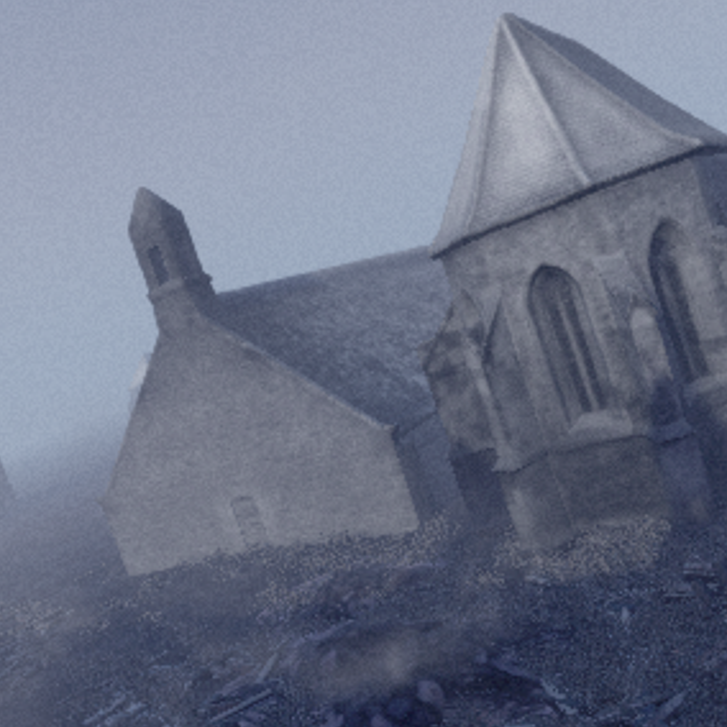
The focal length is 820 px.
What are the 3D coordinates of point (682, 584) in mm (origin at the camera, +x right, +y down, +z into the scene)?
(5626, 3973, 14574)

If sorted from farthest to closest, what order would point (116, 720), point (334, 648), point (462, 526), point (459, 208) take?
point (462, 526) → point (459, 208) → point (116, 720) → point (334, 648)

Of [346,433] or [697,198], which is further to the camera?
[346,433]

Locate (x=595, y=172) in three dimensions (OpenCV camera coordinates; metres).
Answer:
(4.79, -3.91, 17.62)

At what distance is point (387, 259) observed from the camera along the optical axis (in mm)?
41260

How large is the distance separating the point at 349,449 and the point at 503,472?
7.60 metres

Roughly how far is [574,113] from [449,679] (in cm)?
1239

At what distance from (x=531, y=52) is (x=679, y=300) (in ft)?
22.0

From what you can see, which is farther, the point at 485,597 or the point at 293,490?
the point at 293,490

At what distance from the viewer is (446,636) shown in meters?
14.7

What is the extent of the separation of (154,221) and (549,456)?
15902mm

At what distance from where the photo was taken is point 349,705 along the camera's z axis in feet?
45.3

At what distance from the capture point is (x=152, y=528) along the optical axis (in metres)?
30.7

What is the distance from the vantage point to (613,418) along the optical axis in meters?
18.5

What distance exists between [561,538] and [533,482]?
153 cm

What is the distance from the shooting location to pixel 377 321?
33012 millimetres

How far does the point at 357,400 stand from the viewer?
26317 mm

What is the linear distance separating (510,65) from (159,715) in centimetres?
1653

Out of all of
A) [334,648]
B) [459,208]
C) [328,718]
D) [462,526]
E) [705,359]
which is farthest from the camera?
[462,526]

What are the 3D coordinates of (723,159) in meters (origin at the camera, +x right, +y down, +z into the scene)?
(9.37, -5.24, 22.31)

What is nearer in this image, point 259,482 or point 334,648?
point 334,648

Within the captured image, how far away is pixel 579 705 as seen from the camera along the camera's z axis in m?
11.9

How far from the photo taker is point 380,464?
24.9 metres
